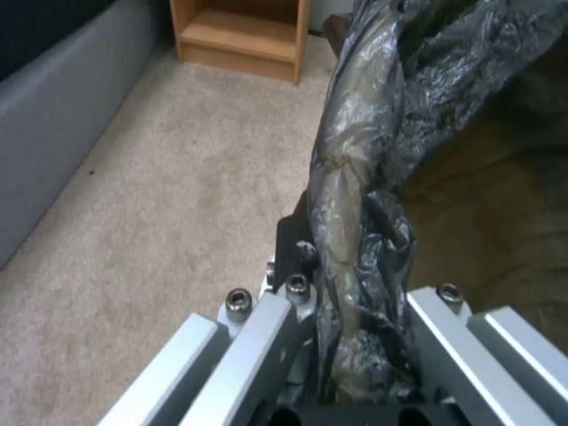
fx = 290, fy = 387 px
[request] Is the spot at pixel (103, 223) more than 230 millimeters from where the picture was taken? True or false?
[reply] True
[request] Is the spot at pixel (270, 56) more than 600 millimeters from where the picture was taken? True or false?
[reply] True
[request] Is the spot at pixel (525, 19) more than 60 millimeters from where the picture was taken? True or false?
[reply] True
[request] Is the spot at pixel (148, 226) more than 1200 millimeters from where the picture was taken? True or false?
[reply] False
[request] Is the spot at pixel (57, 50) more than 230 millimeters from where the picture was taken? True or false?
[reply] True
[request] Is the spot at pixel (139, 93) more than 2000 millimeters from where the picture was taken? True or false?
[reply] False
